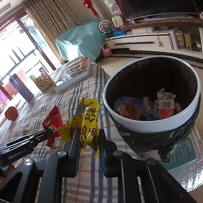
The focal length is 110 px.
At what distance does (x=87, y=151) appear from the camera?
0.171m

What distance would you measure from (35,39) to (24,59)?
1445mm

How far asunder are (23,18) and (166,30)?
10.105 ft

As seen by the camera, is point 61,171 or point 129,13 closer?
point 61,171

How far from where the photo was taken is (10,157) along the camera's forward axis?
0.333 feet

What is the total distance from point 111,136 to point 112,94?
0.103 meters

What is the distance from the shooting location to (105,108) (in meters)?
0.216

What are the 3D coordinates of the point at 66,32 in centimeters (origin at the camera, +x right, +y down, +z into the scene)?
(-72.2, -154.6, 203.5)

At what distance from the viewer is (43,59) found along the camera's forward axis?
2.335 meters

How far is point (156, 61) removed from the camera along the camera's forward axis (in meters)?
0.247

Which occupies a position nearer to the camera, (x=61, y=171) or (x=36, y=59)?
(x=61, y=171)

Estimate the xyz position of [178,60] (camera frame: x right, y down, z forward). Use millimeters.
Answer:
(176, -91, 194)

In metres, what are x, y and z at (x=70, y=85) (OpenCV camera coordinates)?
(-0.116, -0.062, 0.404)

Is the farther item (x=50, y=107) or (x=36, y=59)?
(x=36, y=59)

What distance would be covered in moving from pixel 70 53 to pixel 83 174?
7.152 feet

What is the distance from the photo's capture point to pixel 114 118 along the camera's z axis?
7.49 inches

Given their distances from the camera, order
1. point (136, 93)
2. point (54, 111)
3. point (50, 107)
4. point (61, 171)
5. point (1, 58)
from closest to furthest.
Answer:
point (61, 171) → point (54, 111) → point (136, 93) → point (50, 107) → point (1, 58)

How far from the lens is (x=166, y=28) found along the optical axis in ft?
2.974

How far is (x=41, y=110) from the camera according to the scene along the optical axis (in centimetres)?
37.6

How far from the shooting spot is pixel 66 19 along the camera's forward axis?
2098 millimetres

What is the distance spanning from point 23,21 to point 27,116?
9.887ft

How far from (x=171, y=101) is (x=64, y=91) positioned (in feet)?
1.147

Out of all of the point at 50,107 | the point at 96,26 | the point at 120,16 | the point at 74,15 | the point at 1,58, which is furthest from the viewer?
the point at 1,58
